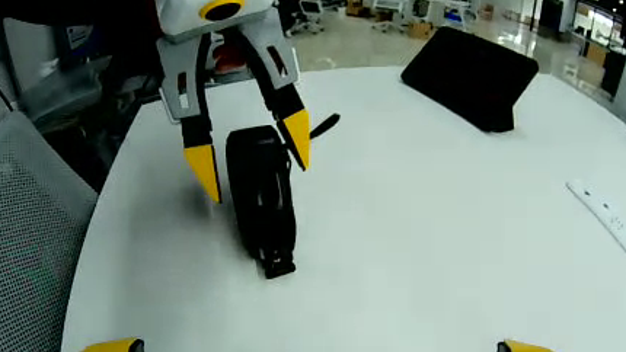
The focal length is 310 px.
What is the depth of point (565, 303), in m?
0.190
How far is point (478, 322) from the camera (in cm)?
19.0
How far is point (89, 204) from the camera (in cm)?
31.7
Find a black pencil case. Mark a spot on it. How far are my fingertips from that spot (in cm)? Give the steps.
Where the fingertips would meet: pixel (329, 332), depth ≈ 12.5 cm
Black pencil case: pixel (261, 194), depth ≈ 22.0 cm
Ahead = object depth - fingertip depth = 22.0 - 12.5 = 9.5 cm
Right of the fingertips ≈ -4.6 cm
Down from the fingertips ≈ -6.0 cm
Straight-line distance = √(ahead² + right² + down²) = √(9.5² + (-4.6)² + (-6.0)²) = 12.1 cm
